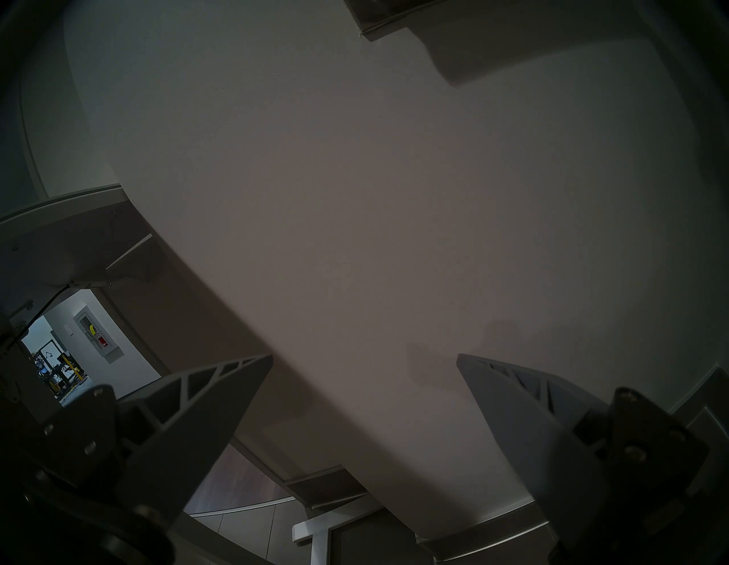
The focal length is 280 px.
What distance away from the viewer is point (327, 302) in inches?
12.11

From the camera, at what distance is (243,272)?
291 millimetres

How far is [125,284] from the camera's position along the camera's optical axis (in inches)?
22.41

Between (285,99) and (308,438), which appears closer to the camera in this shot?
(285,99)

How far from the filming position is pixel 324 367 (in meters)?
0.343

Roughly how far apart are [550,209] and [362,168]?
20.3 cm

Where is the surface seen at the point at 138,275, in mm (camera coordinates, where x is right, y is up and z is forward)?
(-505, 18, 557)

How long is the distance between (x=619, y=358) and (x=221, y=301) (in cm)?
56.2

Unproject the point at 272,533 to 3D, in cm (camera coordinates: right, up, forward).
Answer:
(-33.6, -91.9, 86.2)

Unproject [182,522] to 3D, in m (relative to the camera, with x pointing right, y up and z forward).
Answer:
(-0.344, -0.451, 0.409)

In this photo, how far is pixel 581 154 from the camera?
252mm

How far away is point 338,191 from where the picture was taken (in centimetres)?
26.3

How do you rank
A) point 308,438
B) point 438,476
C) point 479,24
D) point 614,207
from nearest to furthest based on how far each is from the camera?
point 479,24, point 614,207, point 438,476, point 308,438

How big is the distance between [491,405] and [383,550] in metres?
0.938

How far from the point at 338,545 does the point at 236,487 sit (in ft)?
2.157

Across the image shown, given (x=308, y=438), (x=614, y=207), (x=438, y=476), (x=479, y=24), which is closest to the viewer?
(x=479, y=24)

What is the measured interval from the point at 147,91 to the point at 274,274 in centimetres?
22.6

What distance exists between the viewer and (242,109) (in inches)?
9.10

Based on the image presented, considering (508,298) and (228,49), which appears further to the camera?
(508,298)

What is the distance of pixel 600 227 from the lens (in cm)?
28.3

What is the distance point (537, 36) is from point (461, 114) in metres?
0.118

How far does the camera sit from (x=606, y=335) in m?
0.341

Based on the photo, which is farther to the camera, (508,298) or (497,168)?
(508,298)
